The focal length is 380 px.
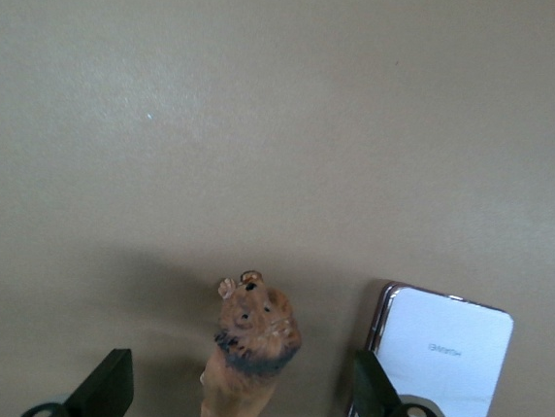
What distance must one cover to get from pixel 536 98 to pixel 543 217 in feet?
0.23

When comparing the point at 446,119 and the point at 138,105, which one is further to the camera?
the point at 446,119

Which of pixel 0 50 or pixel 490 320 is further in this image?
pixel 490 320

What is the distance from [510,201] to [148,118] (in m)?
0.21

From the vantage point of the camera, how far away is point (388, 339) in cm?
19.9

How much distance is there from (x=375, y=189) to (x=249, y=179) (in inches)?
2.75

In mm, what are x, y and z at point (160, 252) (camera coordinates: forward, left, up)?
(194, 61, -23)

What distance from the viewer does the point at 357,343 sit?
211 mm

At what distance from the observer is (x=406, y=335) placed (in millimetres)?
200

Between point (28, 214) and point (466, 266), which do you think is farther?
point (466, 266)

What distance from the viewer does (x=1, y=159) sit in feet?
0.59

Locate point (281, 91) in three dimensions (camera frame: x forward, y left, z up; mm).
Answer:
(200, -2, 62)

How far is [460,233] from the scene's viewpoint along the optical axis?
0.22m

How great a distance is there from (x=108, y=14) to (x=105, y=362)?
0.534ft

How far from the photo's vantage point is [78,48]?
0.18 m

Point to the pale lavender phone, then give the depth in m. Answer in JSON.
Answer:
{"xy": [440, 353], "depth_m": 0.203}

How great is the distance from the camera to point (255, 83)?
0.650ft

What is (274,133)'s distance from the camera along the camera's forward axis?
201 mm

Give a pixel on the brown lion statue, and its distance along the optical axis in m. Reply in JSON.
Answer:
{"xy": [250, 353], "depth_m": 0.137}
